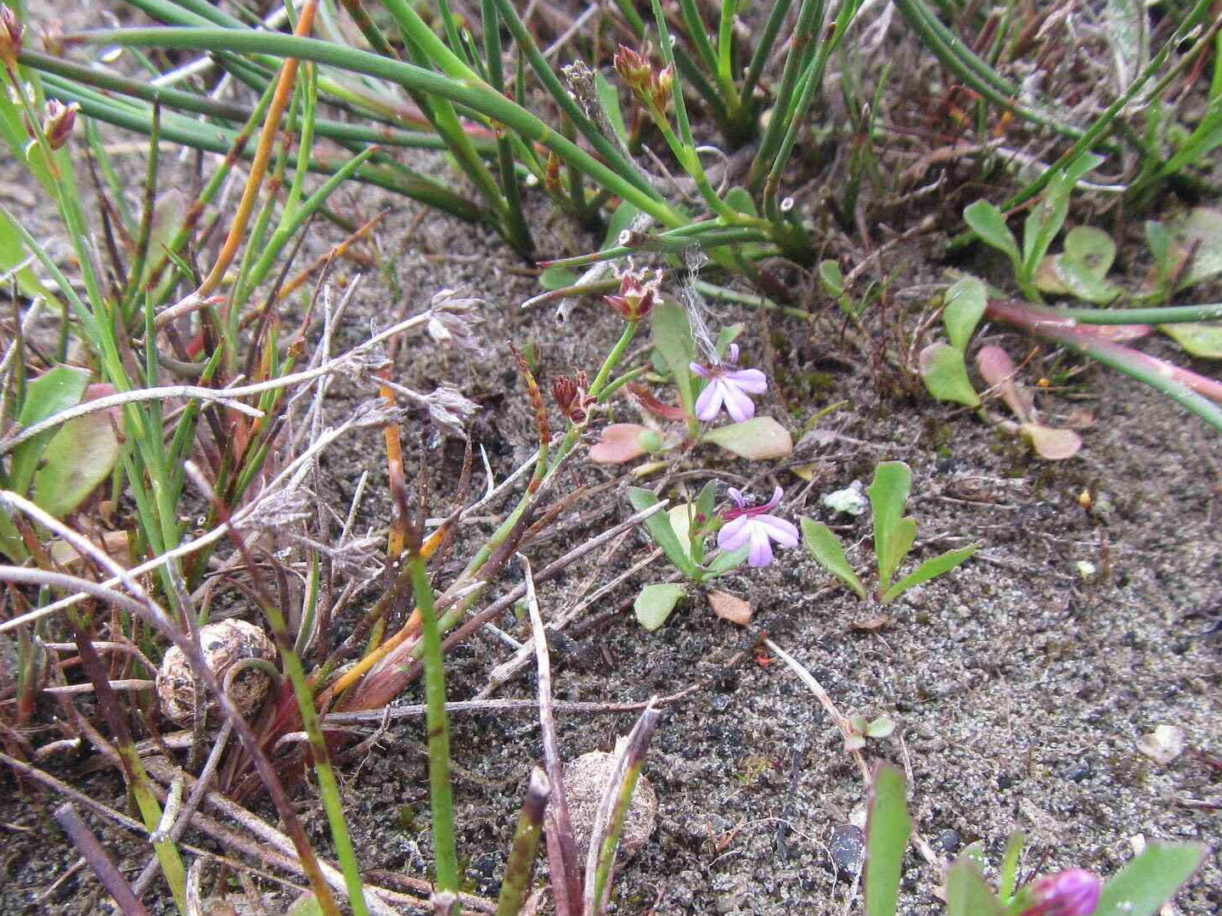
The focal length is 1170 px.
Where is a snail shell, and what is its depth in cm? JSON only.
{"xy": [222, 660], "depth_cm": 13.5}
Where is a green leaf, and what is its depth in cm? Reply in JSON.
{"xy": [886, 899], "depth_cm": 10.6}
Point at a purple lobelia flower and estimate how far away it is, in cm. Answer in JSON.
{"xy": [1051, 906], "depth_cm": 10.0}
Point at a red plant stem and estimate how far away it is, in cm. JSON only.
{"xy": [1175, 372], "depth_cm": 16.1}
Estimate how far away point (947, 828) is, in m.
0.140
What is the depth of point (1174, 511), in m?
0.169
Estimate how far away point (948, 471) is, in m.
0.173
